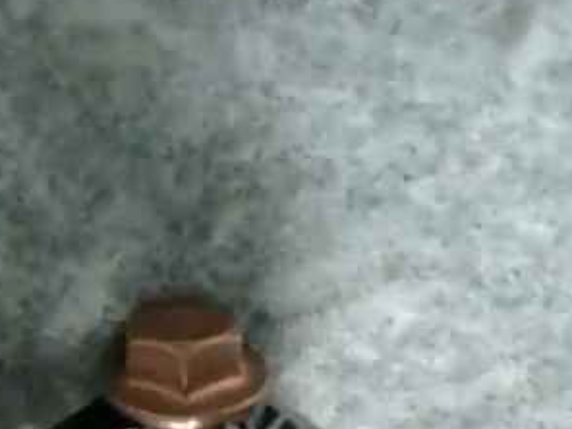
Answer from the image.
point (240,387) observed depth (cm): 11
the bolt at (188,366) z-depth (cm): 11
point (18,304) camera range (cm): 11
